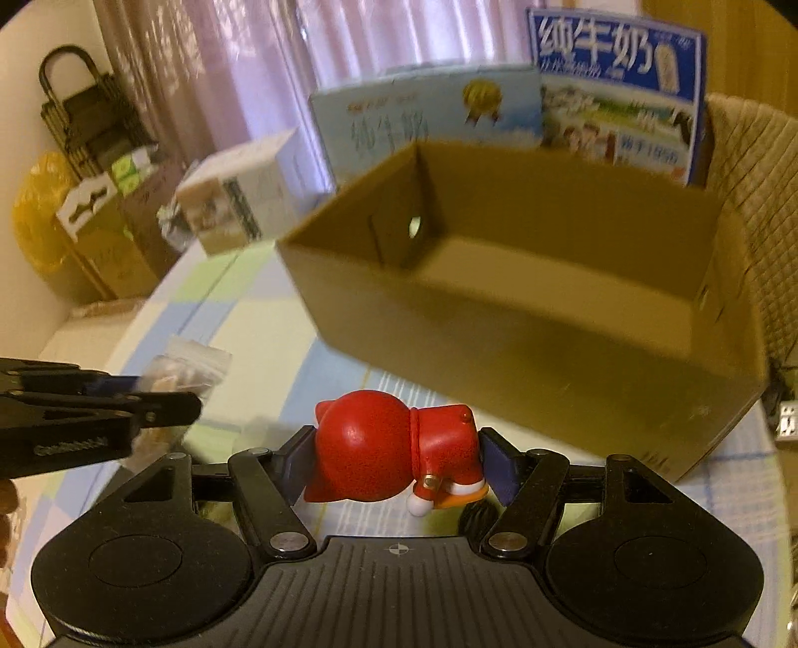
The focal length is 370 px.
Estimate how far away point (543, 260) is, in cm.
39.0
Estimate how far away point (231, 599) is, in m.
0.041
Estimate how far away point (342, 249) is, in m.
0.334
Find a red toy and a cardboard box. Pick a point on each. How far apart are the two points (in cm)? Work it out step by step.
Red toy: at (375, 444), depth: about 11.8 cm
Cardboard box: at (577, 300), depth: about 34.4 cm
Difference across the image: about 20.3 cm
Depth difference = 34.4 - 11.8 = 22.6 cm
Total distance = sqrt(difference across the image^2 + depth difference^2) = sqrt(20.3^2 + 22.6^2) = 30.4 cm
